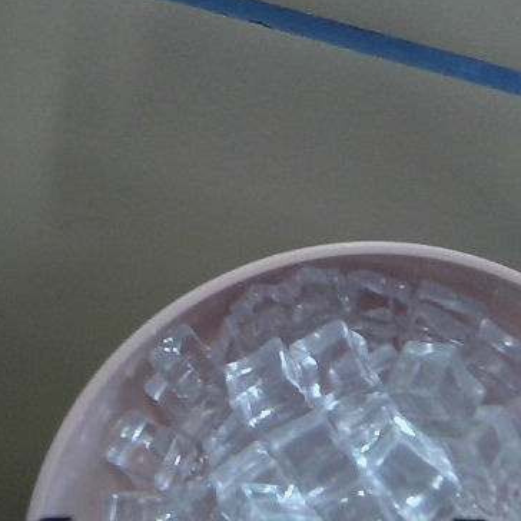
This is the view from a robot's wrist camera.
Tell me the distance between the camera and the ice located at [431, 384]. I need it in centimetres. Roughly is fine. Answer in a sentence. The estimated depth of the ice located at [431, 384] from the camera is 23 centimeters.
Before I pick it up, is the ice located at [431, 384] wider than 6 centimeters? no
